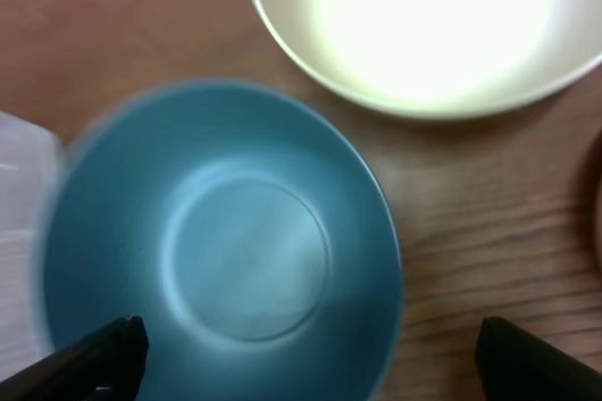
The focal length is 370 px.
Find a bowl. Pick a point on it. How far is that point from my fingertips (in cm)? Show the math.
Where the fingertips would meet: at (304, 338), depth ≈ 9.5 cm
Bowl: at (222, 236), depth ≈ 22.4 cm
Ahead = object depth - fingertip depth = 22.4 - 9.5 = 12.9 cm
Right of the fingertips ≈ -5.0 cm
Down from the fingertips ≈ -1.4 cm
Straight-line distance = √(ahead² + right² + down²) = √(12.9² + (-5.0)² + (-1.4)²) = 13.9 cm
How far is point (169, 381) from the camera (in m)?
0.20
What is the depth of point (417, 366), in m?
0.20
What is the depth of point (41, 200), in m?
0.25
